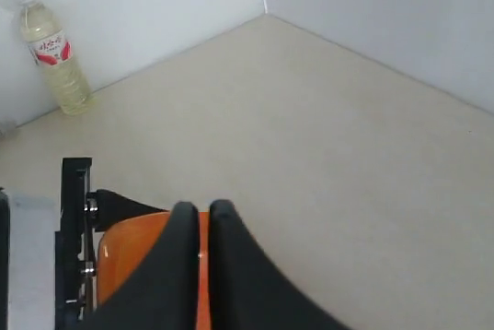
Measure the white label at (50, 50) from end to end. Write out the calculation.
Actual span ≈ 5.8 cm
Edge pixels: (34, 57), (68, 43)
Apparent span = sqrt((68 - 34)^2 + (57 - 43)^2) = 37 px
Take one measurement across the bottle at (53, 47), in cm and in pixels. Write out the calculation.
Actual span ≈ 5.9 cm
Edge pixels: (34, 58), (67, 41)
Apparent span = sqrt((67 - 34)^2 + (58 - 41)^2) = 37 px
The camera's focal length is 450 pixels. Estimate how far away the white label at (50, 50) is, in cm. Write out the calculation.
Distance = focal length * actual span / apparent span = 450 * 5.8 / 37 = 70.5 cm
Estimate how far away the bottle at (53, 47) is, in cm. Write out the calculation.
Distance = focal length * actual span / apparent span = 450 * 5.9 / 37 = 71.8 cm
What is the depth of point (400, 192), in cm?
51.1
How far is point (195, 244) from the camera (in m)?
0.093
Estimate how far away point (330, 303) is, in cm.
42.3
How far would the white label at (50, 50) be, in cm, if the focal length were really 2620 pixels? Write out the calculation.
Distance = focal length * actual span / apparent span = 2620 * 5.8 / 37 = 410.7 cm
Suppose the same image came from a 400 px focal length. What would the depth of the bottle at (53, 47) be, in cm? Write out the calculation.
Distance = focal length * actual span / apparent span = 400 * 5.9 / 37 = 63.8 cm
